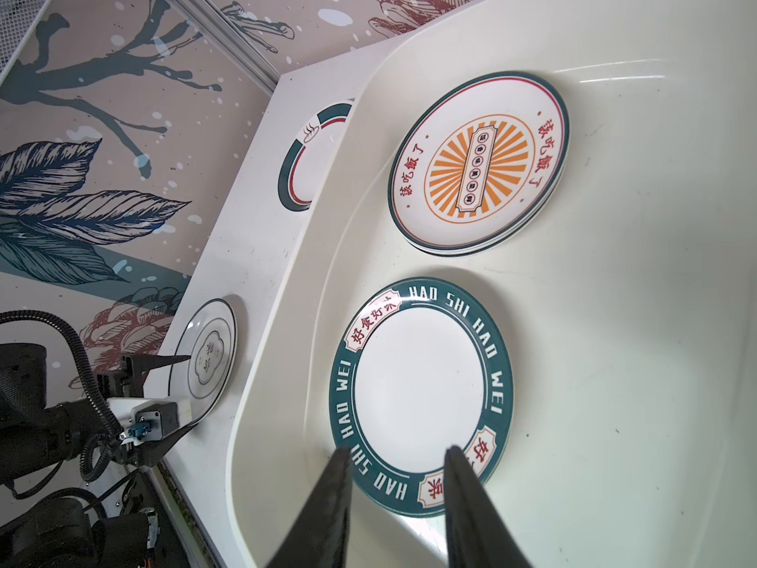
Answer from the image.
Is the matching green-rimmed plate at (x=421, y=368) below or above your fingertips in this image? The matching green-rimmed plate at (x=421, y=368) appears above the fingertips in the image.
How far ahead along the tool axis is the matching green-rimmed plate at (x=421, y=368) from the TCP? About 16.3 centimeters along the axis.
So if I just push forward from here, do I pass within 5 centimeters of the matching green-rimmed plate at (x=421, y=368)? no
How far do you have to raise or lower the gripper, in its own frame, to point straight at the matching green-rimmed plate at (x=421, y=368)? It's 11.0 centimeters down in the gripper's frame.
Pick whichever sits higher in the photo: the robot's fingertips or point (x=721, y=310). In the photo, point (x=721, y=310) appears higher than the robot's fingertips.
